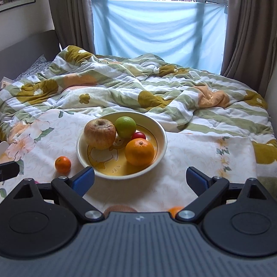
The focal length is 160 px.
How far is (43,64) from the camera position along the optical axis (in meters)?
1.160

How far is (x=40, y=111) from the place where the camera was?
800 millimetres

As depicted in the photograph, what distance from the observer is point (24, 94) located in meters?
0.832

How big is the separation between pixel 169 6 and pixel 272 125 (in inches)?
49.44

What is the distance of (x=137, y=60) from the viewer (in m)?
1.158

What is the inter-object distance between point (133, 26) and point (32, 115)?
1.175 metres

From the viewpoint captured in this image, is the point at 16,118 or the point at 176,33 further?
the point at 176,33

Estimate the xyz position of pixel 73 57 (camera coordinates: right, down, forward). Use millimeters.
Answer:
(-487, -597, 1000)

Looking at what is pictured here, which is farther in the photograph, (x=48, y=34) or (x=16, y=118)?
(x=48, y=34)

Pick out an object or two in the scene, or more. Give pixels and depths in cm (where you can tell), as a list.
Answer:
- small tangerine [63,164]: 29.9 cm
- brown fruit [120,209]
- green apple [125,126]: 34.4 cm
- wrinkled brown apple [100,133]: 30.8 cm
- small red fruit [139,135]
- cream bowl [163,136]: 33.8 cm

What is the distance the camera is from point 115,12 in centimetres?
116.0

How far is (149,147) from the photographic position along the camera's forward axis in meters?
0.300

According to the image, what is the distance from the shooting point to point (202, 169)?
0.312m

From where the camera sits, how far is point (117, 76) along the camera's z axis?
3.072ft

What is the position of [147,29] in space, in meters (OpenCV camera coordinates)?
(0.081, -0.999, 1.214)

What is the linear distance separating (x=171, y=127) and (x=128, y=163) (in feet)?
1.131

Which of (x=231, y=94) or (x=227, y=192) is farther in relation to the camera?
(x=231, y=94)

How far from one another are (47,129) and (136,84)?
1.847 ft
